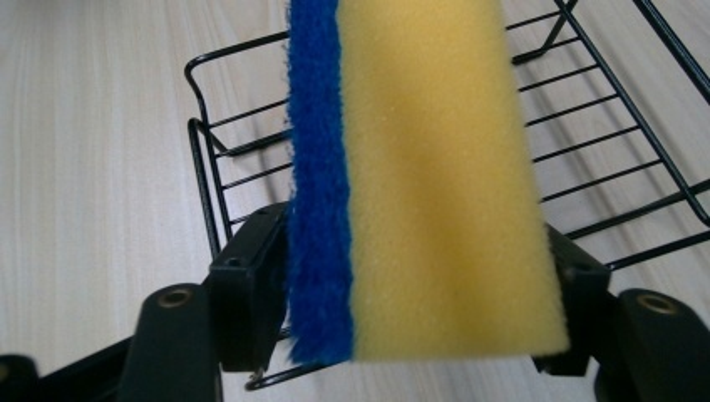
more distant of point <337, 198> / point <121, 203> = Point <121, 203>.
the sponge at <436, 168> depth estimate = 51 millimeters.
the sponge at <436, 168> to point <54, 72> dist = 310 millimeters.
point <54, 72> depth from viewpoint = 252 millimeters.
depth offset point <17, 203> relative to point <682, 282> = 50 millimeters.
point <546, 151> depth (from camera) = 198 millimeters.
